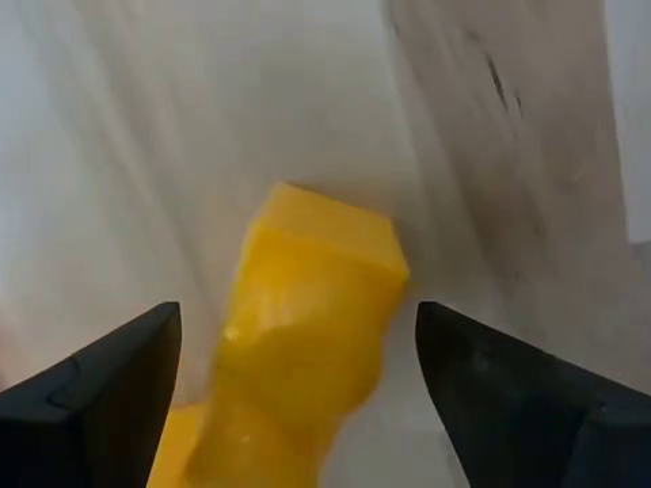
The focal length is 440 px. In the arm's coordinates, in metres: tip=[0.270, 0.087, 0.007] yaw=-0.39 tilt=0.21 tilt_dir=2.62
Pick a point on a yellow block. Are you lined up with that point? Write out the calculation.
Yellow block: pixel (308, 326)
Where the gripper would land: (303, 324)
Error right in the picture ≈ 0.004 m
Error up in the picture ≈ 0.011 m
Picture right, in the arm's axes = (cos(yaw), sin(yaw)) = (cos(-0.39), sin(-0.39)) = (0.925, -0.380)
Picture up, in the arm's axes = (-sin(yaw), cos(yaw)) = (0.380, 0.925)
Move = error right × picture right + error up × picture up = 0.004 × (0.925, -0.380) + 0.011 × (0.380, 0.925) = (0.008, 0.009) m
Goal = tip + move = (0.270, 0.087) + (0.008, 0.009) = (0.278, 0.096) m
Distance to move = √(0.008² + 0.009²) = 0.012 m
Lined up (within 0.02 m)? 0.012 < 0.02, so yes
